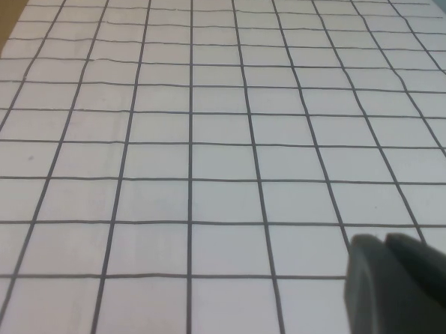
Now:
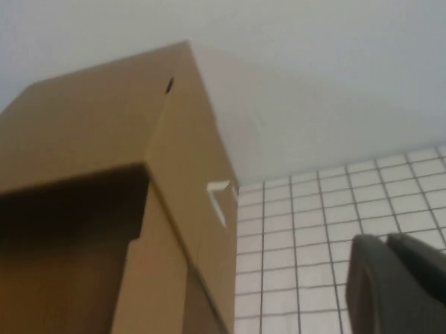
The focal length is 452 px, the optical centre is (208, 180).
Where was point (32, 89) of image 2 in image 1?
out of view
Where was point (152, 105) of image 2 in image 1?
out of view
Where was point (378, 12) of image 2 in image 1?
out of view
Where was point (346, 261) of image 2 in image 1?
[165, 11]
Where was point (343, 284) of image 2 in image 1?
[155, 26]
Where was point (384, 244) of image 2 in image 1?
on the gripper
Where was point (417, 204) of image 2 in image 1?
out of view
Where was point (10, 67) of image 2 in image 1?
out of view
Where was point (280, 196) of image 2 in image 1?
out of view
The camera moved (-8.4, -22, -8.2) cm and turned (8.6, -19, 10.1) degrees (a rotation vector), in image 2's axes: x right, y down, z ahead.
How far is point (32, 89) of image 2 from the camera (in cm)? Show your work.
Match in image 1: out of view, so can't triangulate
Depth by eye ~ 71.1 cm
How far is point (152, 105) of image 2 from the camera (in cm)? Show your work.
Match in image 1: out of view, so can't triangulate
Depth by eye ~ 49.8 cm
